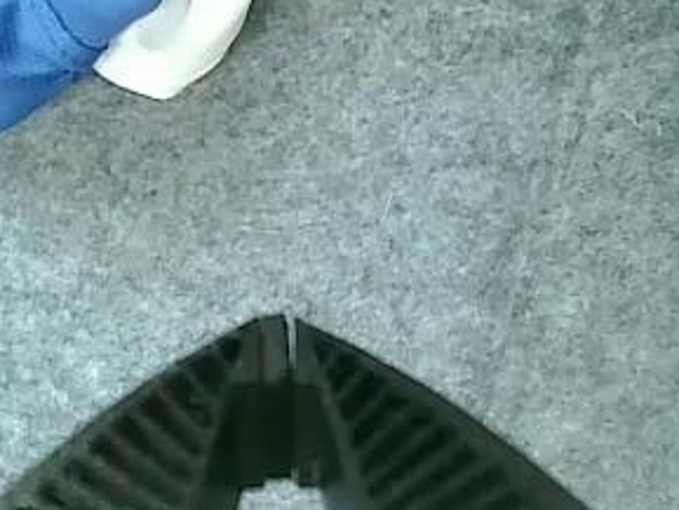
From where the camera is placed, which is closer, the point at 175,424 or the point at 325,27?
the point at 175,424

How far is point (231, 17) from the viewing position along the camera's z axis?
239mm

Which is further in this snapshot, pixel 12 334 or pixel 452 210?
pixel 12 334

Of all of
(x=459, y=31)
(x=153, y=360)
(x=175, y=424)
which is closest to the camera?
(x=175, y=424)

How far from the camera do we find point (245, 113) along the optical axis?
10.53 inches

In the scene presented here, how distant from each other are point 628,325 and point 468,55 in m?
0.07

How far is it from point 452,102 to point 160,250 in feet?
0.28

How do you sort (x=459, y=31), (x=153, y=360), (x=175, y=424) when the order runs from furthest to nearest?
(x=153, y=360)
(x=459, y=31)
(x=175, y=424)

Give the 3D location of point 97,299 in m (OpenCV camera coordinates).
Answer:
(-0.065, 0.012, 0.287)

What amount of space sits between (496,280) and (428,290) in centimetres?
1.7

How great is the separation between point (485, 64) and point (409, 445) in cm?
16.0

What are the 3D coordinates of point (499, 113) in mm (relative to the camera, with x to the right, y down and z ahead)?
(39, -34, 253)

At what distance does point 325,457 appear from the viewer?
117 mm

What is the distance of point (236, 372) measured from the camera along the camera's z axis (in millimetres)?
123

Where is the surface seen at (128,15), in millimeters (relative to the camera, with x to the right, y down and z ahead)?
(-46, -52, 228)

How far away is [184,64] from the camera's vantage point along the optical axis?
0.24 metres

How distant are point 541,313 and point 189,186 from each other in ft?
0.31

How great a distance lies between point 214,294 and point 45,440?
66 mm

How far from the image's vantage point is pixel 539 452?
10.46 inches

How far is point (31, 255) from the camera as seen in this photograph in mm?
289

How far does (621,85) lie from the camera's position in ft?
0.80

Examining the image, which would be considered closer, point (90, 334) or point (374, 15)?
point (374, 15)

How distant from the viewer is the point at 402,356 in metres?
0.27
